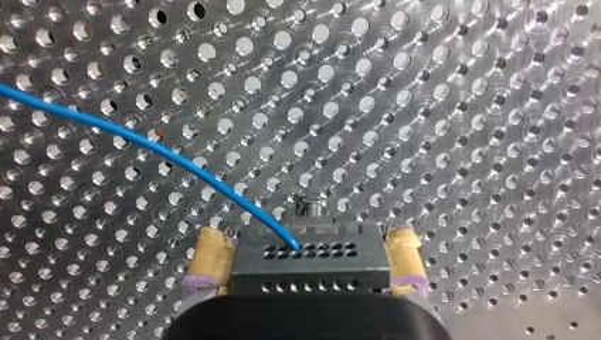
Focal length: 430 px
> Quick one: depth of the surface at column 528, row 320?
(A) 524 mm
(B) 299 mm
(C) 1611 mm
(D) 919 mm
B
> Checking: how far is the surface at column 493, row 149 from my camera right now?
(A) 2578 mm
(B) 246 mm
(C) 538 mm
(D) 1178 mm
B
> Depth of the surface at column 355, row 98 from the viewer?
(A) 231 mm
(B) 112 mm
A
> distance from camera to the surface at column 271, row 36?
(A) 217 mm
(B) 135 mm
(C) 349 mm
A
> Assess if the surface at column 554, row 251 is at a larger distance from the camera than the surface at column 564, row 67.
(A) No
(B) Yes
B
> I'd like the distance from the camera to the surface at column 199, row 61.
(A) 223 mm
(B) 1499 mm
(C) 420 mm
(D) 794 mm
A
